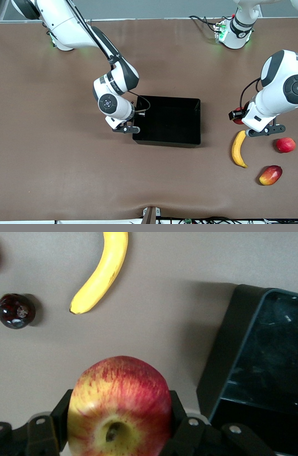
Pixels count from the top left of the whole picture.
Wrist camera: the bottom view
What's the z-distance of the black box seen at (x=232, y=350) from the camera (millimeters)? Answer: approximately 294mm
26mm wide hole, the small dark fruit seen at (x=15, y=310) pass or not Answer: no
What distance is the small dark fruit seen at (x=15, y=310) from the camera at (millimeters)? Answer: approximately 356mm
